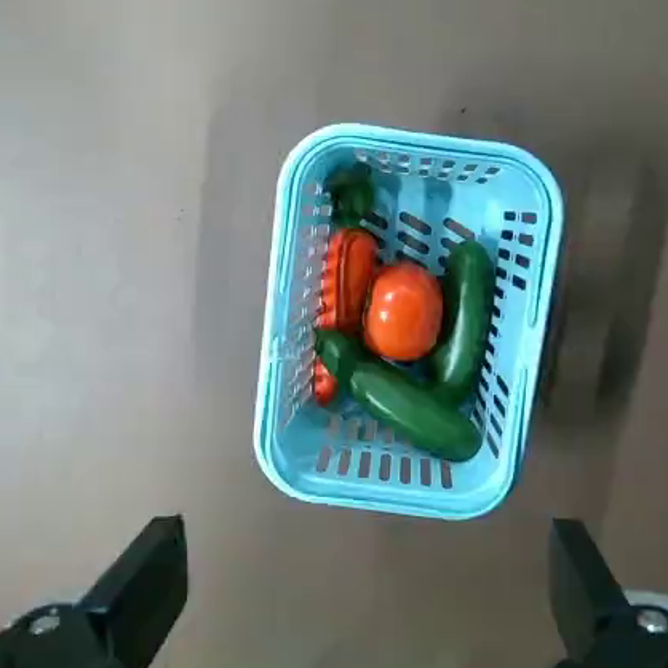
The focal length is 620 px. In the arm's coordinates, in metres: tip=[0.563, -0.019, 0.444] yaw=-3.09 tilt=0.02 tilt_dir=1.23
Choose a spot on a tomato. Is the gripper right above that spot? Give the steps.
Tomato: at (405, 314)
Where the gripper would land: (401, 314)
Offset right in the image ~ 0.003 m
Offset up in the image ~ 0.000 m
Image right, in the arm's axes = (cos(yaw), sin(yaw)) = (cos(-3.09), sin(-3.09)) = (-0.999, -0.052)
Image up, in the arm's axes = (-sin(yaw), cos(yaw)) = (0.052, -0.999)
Move = offset right * image right + offset up * image up = 0.003 * (-0.999, -0.052) + 0.000 * (0.052, -0.999) = (-0.003, 0.000) m
New position = tip + move = (0.563, -0.019) + (-0.003, 0.000) = (0.560, -0.019) m
Length of the move = sqrt((-0.003)**2 + 0.000**2) = 0.003 m
Lined up (within 0.02 m)? 0.003 < 0.02, so yes
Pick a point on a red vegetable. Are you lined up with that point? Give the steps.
Red vegetable: at (344, 283)
Where the gripper would land: (401, 314)
Offset right in the image ~ -0.051 m
Offset up in the image ~ 0.023 m
Image right, in the arm's axes = (cos(yaw), sin(yaw)) = (cos(-3.09), sin(-3.09)) = (-0.999, -0.052)
Image up, in the arm's axes = (-sin(yaw), cos(yaw)) = (0.052, -0.999)
Move = offset right * image right + offset up * image up = -0.051 * (-0.999, -0.052) + 0.023 * (0.052, -0.999) = (0.052, -0.020) m
New position = tip + move = (0.563, -0.019) + (0.052, -0.020) = (0.615, -0.039) m
Length of the move = sqrt(0.052**2 + (-0.020)**2) = 0.056 m
Lined up (within 0.02 m)? 0.056 >= 0.02, so no
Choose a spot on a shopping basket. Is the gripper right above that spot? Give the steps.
Shopping basket: at (408, 489)
Where the gripper would land: (401, 314)
Offset right in the image ~ 0.006 m
Offset up in the image ~ -0.125 m
Image right, in the arm's axes = (cos(yaw), sin(yaw)) = (cos(-3.09), sin(-3.09)) = (-0.999, -0.052)
Image up, in the arm's axes = (-sin(yaw), cos(yaw)) = (0.052, -0.999)
Move = offset right * image right + offset up * image up = 0.006 * (-0.999, -0.052) + (-0.125) * (0.052, -0.999) = (-0.012, 0.125) m
New position = tip + move = (0.563, -0.019) + (-0.012, 0.125) = (0.551, 0.106) m
Length of the move = sqrt((-0.012)**2 + 0.125**2) = 0.126 m
Lined up (within 0.02 m)? 0.126 >= 0.02, so no
